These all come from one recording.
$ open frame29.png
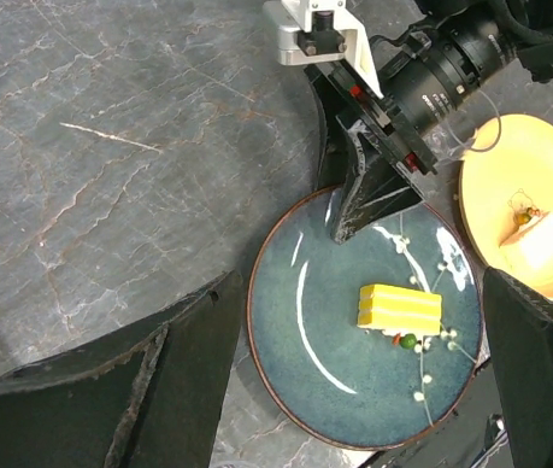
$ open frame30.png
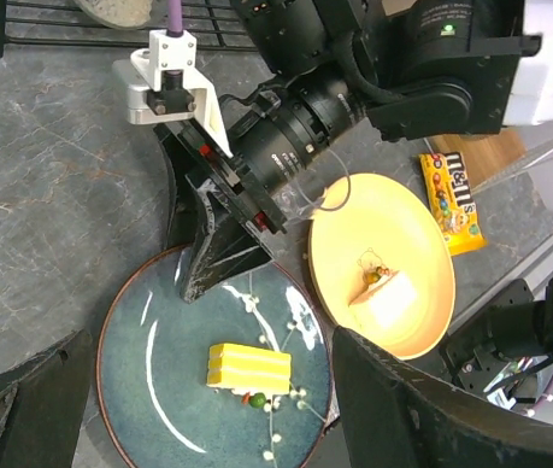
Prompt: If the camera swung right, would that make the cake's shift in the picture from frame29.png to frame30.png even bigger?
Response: yes

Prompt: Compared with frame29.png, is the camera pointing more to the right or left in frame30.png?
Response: right

